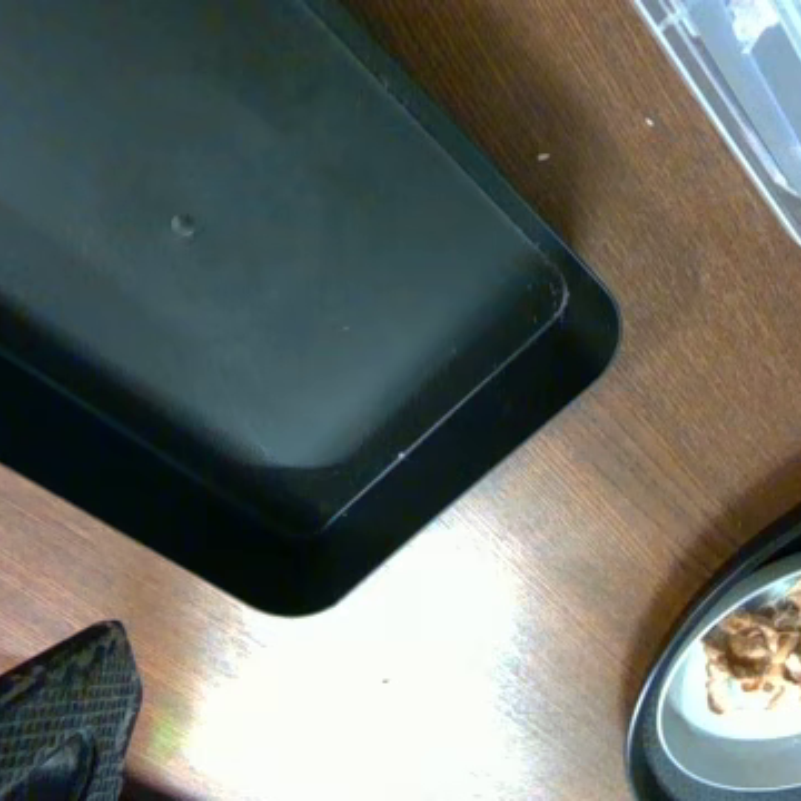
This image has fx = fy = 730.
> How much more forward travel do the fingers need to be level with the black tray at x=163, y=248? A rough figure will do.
19 cm
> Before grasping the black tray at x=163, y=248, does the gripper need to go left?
yes
